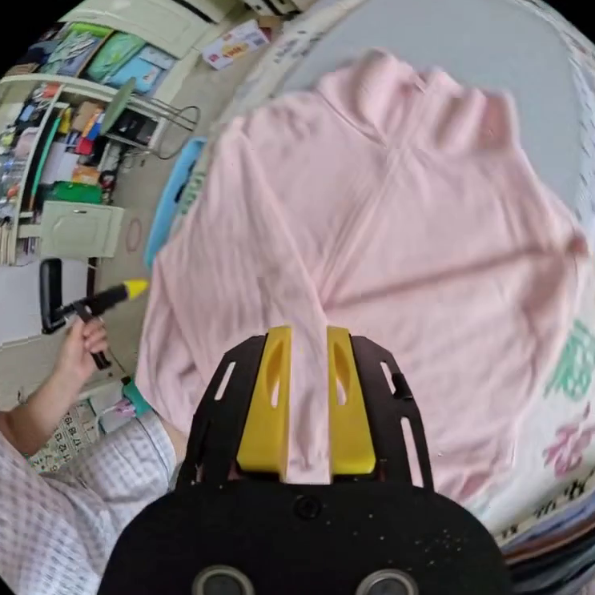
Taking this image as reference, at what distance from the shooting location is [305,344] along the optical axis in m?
0.260

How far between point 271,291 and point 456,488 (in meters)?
0.379

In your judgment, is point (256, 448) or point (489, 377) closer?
point (256, 448)

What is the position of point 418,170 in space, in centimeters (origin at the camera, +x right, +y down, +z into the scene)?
(12.2, -13.8, 20.3)

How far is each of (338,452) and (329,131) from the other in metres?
0.314

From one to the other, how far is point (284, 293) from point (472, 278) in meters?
0.205

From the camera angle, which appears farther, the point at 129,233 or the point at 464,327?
the point at 129,233

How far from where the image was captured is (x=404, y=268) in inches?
8.38

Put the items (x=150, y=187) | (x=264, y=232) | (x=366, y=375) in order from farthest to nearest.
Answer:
(x=150, y=187)
(x=264, y=232)
(x=366, y=375)

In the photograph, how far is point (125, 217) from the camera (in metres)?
1.427

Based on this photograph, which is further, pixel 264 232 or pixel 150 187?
pixel 150 187

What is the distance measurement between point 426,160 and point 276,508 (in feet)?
0.950

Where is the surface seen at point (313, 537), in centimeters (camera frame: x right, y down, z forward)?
(0.2, 5.0, 3.1)

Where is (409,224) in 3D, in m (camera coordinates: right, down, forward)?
(0.111, -0.077, 0.210)

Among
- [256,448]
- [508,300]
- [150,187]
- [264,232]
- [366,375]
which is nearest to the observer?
[256,448]

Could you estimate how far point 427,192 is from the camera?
201 millimetres

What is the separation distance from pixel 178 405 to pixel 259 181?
0.401m

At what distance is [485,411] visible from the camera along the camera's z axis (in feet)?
0.561

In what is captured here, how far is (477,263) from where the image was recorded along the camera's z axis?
0.183 metres

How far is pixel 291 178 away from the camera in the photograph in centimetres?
26.8

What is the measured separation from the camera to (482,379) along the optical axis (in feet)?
0.577

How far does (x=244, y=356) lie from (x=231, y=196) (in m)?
0.279

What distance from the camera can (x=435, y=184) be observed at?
0.197 m
